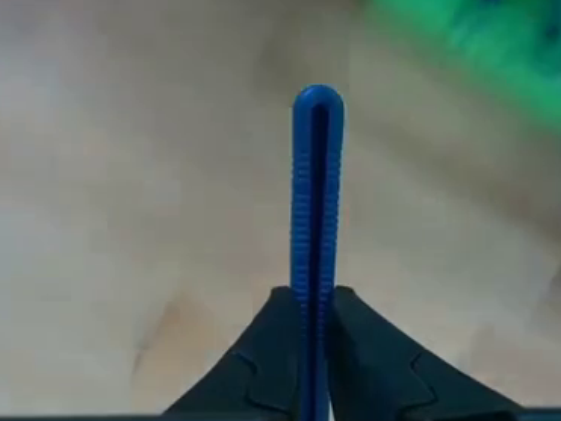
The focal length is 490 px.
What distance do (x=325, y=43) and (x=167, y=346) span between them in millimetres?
129

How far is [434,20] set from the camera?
18.6cm

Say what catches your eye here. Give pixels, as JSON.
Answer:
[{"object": "thin blue ridged stick", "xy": [316, 190]}]

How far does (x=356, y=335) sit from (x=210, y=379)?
26 millimetres

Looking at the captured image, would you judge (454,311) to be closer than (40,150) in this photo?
No

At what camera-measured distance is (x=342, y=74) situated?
187 mm

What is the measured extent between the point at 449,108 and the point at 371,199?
4.7 centimetres

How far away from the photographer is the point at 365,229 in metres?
0.193

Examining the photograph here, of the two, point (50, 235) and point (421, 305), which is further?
point (421, 305)

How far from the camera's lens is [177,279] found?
0.608 ft

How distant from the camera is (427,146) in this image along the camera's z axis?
194 mm

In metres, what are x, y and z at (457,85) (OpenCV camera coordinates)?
(0.068, -0.048, 0.193)

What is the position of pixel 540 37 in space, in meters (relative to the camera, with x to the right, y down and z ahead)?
(0.101, -0.067, 0.194)

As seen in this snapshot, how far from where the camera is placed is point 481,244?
20.0 centimetres

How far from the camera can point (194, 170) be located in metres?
0.183

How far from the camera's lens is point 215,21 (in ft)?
0.587

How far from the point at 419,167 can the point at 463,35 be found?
5.1 centimetres
